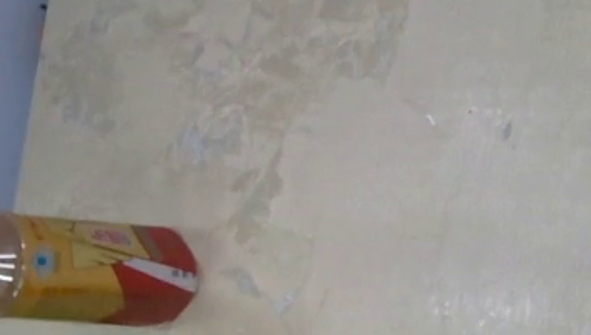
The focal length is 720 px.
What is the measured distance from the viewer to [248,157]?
54.4 cm

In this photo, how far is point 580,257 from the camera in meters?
0.38

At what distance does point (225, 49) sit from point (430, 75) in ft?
0.60

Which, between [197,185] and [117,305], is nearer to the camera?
[117,305]

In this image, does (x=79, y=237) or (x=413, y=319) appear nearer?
(x=413, y=319)

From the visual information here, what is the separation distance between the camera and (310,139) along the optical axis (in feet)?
1.68

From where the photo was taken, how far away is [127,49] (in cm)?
65.3

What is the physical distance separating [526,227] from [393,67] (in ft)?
0.47

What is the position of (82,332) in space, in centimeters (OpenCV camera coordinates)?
(-17.2, 13.7, 62.1)

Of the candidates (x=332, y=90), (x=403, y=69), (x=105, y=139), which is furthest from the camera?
(x=105, y=139)

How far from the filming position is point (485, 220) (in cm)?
42.0

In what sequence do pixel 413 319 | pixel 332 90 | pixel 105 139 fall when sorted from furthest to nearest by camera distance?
pixel 105 139
pixel 332 90
pixel 413 319

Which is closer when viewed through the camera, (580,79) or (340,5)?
(580,79)

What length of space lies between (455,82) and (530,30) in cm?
5.6

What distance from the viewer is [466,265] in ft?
1.38

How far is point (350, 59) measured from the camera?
505 mm

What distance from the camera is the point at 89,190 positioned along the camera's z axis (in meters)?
0.65

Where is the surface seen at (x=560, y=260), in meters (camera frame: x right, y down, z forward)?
(0.149, 0.052, 0.387)

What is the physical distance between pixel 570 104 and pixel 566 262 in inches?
3.60

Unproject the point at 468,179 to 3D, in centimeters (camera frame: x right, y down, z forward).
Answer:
(10.6, 0.7, 43.2)

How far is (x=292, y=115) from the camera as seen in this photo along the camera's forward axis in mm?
528

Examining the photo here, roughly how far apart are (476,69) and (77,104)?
1.256ft

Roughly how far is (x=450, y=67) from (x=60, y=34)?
0.41 meters
